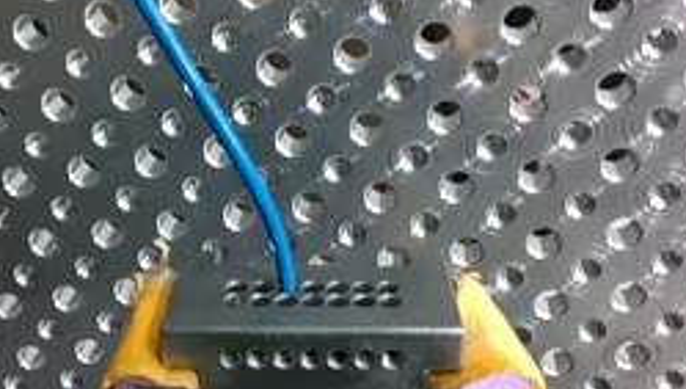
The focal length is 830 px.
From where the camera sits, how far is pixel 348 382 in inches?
4.62

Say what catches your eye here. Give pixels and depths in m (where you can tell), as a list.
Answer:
- grey connector (312, 326): 0.114 m
- blue cable (185, 70)
- perforated table (604, 117): 0.208 m

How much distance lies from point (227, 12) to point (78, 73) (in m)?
0.044

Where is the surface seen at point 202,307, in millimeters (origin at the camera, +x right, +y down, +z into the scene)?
(-20, 16, 118)

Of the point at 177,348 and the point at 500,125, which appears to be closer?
the point at 177,348

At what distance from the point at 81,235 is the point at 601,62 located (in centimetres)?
14.9

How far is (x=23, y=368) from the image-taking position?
0.264 meters

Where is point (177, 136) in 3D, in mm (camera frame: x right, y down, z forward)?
(-44, -16, 220)

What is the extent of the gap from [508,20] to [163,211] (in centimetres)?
10.6

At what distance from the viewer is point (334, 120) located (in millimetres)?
215

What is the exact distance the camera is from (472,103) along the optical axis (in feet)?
0.687

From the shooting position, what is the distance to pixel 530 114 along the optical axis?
0.211 m

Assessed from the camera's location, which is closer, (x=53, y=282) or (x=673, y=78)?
(x=673, y=78)

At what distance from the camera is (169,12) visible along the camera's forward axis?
205mm

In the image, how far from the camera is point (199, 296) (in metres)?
0.121

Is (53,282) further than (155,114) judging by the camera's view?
Yes

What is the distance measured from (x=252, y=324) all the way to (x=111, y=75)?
12.1 cm

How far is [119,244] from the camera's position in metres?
0.238
